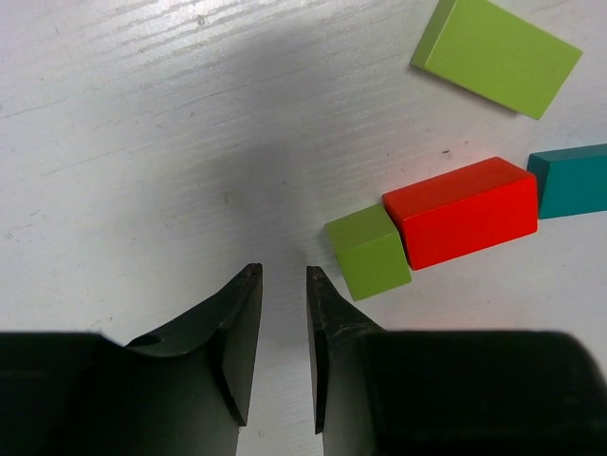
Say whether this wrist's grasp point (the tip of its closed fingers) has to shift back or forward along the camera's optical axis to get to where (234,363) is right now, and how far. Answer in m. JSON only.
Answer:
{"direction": "back", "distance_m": 0.052}

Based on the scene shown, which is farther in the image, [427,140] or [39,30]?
[427,140]

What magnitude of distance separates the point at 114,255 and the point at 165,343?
103 mm

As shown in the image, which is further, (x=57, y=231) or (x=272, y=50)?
(x=57, y=231)

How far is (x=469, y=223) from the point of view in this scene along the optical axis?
0.451ft

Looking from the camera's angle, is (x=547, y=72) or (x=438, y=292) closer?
(x=547, y=72)

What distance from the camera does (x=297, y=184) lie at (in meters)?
0.15

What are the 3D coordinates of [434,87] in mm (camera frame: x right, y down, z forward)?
(51, -53, 138)

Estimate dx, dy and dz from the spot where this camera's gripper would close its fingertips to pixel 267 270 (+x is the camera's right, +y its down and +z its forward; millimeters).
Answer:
(-8, 1, 20)

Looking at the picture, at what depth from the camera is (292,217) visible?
0.517 feet

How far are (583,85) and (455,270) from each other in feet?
0.29

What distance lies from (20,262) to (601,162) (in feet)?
0.79

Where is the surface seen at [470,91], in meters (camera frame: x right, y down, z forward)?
(0.063, -0.050, 0.133)

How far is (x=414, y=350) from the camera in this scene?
0.108 feet

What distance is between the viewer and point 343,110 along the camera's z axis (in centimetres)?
13.9

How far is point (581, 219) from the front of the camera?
17.0 cm

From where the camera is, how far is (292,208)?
0.16 metres

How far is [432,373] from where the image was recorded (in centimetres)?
3.2

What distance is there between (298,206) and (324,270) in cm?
3.5

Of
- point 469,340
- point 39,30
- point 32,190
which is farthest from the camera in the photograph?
point 32,190

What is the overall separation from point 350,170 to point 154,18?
0.09m

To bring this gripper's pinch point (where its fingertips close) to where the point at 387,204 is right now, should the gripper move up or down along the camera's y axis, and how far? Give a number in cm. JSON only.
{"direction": "up", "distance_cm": 2.8}

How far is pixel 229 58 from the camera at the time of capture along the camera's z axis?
0.13 meters

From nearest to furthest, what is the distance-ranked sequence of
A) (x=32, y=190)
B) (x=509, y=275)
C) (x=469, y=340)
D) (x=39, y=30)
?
(x=469, y=340) → (x=39, y=30) → (x=32, y=190) → (x=509, y=275)

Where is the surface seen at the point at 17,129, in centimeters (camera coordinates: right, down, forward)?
(-10.0, -3.7, 13.2)

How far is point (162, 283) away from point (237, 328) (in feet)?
0.26

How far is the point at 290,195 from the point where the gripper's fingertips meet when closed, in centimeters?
3.2
